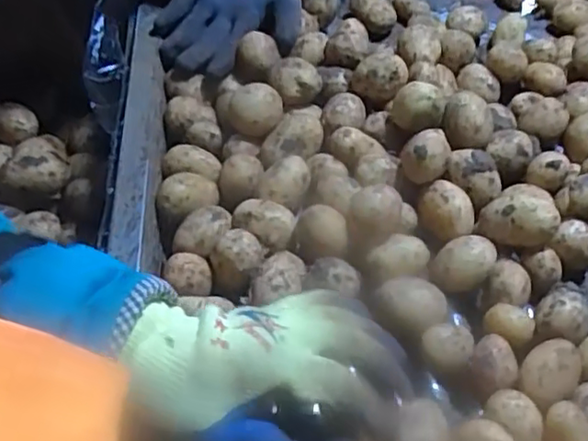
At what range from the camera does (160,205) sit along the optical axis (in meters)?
0.544

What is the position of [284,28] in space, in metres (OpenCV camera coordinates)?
(-0.008, -0.194, 0.649)

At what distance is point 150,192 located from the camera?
0.536 meters

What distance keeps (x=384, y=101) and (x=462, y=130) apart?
0.089 meters

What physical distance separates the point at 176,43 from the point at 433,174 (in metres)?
0.304

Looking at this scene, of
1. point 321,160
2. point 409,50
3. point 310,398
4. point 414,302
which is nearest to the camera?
point 310,398

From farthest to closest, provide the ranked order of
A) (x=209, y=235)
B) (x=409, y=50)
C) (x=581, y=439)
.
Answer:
(x=409, y=50) → (x=209, y=235) → (x=581, y=439)

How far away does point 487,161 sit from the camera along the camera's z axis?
1.771 feet

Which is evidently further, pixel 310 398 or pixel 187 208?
pixel 187 208

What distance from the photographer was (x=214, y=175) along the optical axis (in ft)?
1.890

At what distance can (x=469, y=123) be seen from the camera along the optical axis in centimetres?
55.3

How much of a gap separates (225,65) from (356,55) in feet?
0.429

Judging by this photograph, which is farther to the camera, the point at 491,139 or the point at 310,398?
the point at 491,139

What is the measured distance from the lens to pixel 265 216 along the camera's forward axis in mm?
515

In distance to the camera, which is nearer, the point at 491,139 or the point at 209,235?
the point at 209,235

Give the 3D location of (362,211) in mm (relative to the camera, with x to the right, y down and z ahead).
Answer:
(55, -7, 496)

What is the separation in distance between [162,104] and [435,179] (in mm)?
278

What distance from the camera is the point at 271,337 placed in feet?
1.149

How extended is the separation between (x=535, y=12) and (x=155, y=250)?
22.03 inches

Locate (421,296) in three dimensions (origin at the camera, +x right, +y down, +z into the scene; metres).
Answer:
(0.098, 0.059, 0.470)

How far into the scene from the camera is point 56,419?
0.238 m

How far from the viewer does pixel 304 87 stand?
0.615 meters

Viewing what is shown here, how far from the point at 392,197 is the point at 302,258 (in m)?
0.091
